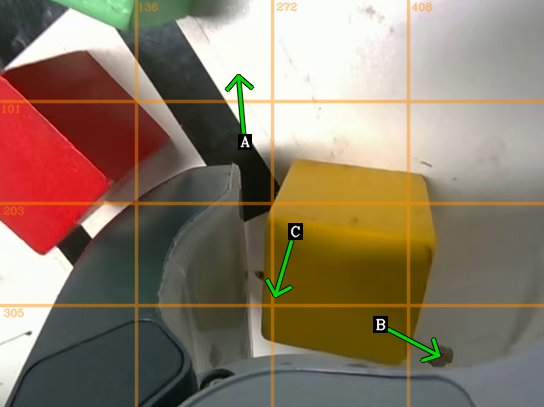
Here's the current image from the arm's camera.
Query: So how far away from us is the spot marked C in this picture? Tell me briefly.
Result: The camera is 12.3 cm from the spot marked C.
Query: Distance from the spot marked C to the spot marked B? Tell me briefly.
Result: Roughly 8.3 cm.
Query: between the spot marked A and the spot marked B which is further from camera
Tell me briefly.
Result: That's the spot marked B.
